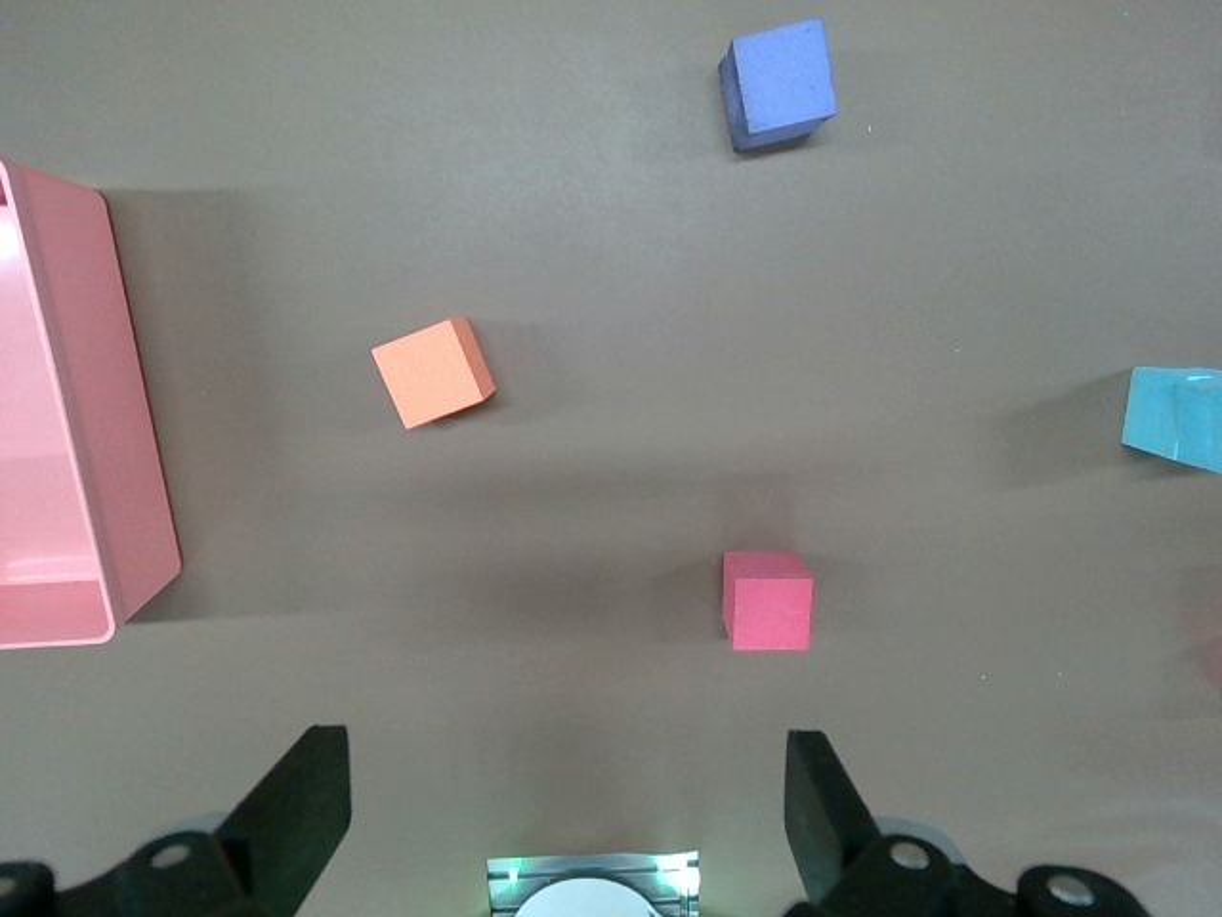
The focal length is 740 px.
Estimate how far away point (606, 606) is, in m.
0.617
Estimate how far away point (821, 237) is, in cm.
55.1
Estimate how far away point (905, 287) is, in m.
0.560
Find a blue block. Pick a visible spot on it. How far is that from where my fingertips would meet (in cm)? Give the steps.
Where the fingertips would meet: pixel (570, 746), depth ~ 16.4 cm
Blue block: pixel (778, 94), depth ~ 47.4 cm
Ahead = object depth - fingertip depth = 47.4 - 16.4 = 31.0 cm
Right of the fingertips ~ 11.4 cm
Down from the fingertips ~ -30.2 cm
Straight-line distance = sqrt(ahead**2 + right**2 + down**2) = sqrt(31.0**2 + 11.4**2 + (-30.2)**2) = 44.8 cm
